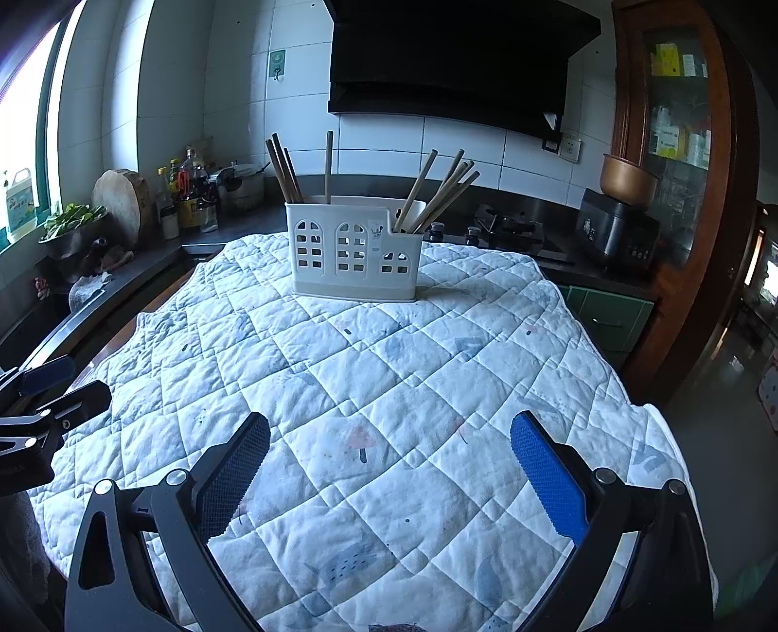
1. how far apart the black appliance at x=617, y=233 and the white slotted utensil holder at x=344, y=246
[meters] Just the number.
0.844
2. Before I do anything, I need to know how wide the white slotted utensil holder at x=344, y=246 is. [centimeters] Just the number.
18.6
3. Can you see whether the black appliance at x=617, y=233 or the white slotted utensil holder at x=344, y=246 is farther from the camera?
black appliance
